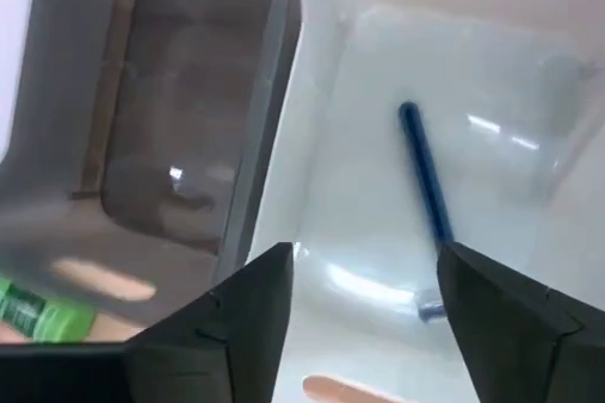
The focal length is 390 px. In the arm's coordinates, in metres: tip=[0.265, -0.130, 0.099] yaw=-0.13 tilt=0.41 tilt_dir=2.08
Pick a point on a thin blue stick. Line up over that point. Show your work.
Thin blue stick: at (426, 188)
Where the gripper would land: (404, 225)
Offset right in the picture ≈ 0.012 m
Offset up in the picture ≈ 0.020 m
Picture right, in the arm's axes = (cos(yaw), sin(yaw)) = (cos(-0.13), sin(-0.13)) = (0.992, -0.130)
Picture up, in the arm's axes = (-sin(yaw), cos(yaw)) = (0.130, 0.992)
Move = offset right × picture right + offset up × picture up = 0.012 × (0.992, -0.130) + 0.020 × (0.130, 0.992) = (0.015, 0.018) m
New position = tip + move = (0.265, -0.130) + (0.015, 0.018) = (0.280, -0.112) m
Distance to move = √(0.015² + 0.018²) = 0.023 m
Lined up already (within 0.02 m)? 0.023 ≥ 0.02, so no
